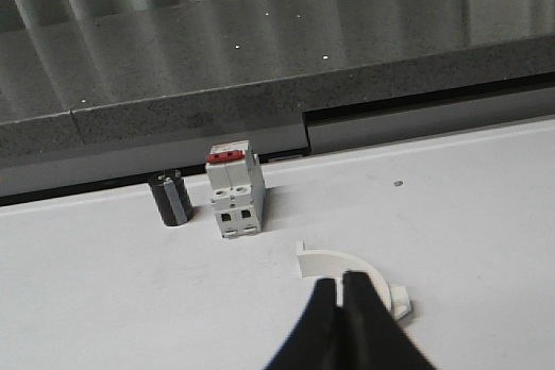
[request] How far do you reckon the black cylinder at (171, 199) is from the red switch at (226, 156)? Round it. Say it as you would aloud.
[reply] eight centimetres
